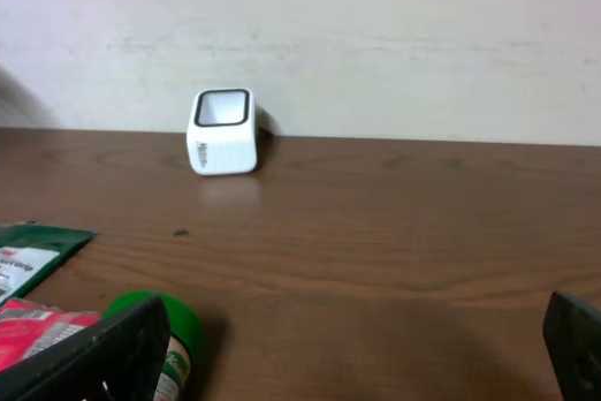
Query: Sorting items by how far they are from the camera, farthest first, does the pale green packet at (30, 247) come after the green-lidded jar at (187, 333)?
Result: no
Query: Looking through the wrist camera, on which side of the gripper would you not find the pale green packet at (30, 247): right or left?
Result: right
Query: To tap the green-lidded jar at (187, 333) on the edge nearest to the gripper, which edge should the gripper aim for, left or right as seen by the camera?
Result: right
Query: If a photographer sorted just the pale green packet at (30, 247) and the green-lidded jar at (187, 333) into near and far layers, would the pale green packet at (30, 247) go in the background or the foreground?
Result: the background
Query: If a vertical line through the gripper splits the frame and I delete the piece lacking the pale green packet at (30, 247), is it the right or left piece that gets deleted?
Result: right
